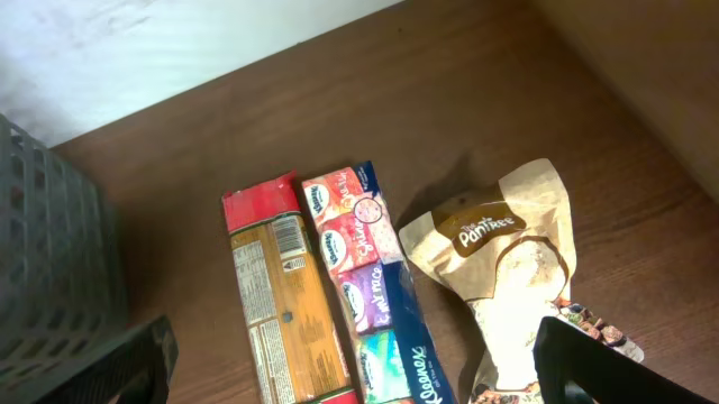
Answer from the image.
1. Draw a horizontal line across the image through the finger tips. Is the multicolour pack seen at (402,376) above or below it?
below
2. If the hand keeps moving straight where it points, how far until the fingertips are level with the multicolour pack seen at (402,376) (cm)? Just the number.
13
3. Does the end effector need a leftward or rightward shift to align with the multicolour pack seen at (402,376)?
right
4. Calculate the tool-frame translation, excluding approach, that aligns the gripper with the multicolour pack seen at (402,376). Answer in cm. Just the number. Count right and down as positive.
3, 17
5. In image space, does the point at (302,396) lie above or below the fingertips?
below
